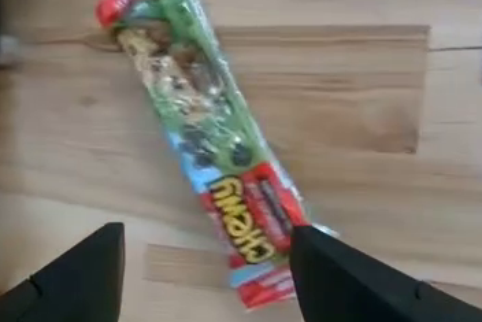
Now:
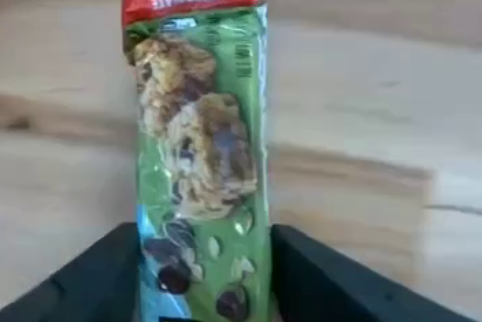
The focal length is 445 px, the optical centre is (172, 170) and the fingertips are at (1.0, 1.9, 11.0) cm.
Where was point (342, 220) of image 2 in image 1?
[365, 72]
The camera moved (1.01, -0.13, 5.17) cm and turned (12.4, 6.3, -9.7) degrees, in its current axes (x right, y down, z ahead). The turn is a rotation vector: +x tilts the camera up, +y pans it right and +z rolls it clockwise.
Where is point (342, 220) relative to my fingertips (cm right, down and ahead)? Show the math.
In image 1: (365, 72)
Lens distortion: small
Corrected for the turn = (365, 72) rotated by (-12.4, -6.3, 9.7) degrees = (312, 199)
Parallax in x = 312 − 342 = -30 px
Pixels from centre = 312 − 172 = 140 px
Depth = (focal length × move right − pixels from centre × move ahead) ÷ parallax = (445 × 1.01 − 140 × 5.17) ÷ (-30) = (449.45 − 723.8) ÷ (-30) = -274.35 ÷ (-30) = 9.1 cm
Right of the camera = (x − centre x) × depth ÷ focal length = (342 − 172) × 9.1 ÷ 445 = 3.5 cm
Down from the camera = (y − centre y) × depth ÷ focal length = (220 − 170) × 9.1 ÷ 445 = 1.0 cm
From the fingertips = (right, down, depth) − fingertips = (3.5, 1.0, 9.1) − (1.0, 1.9, 11.0) = (2.5, -0.9, -1.9) cm
Between the fingers? maybe
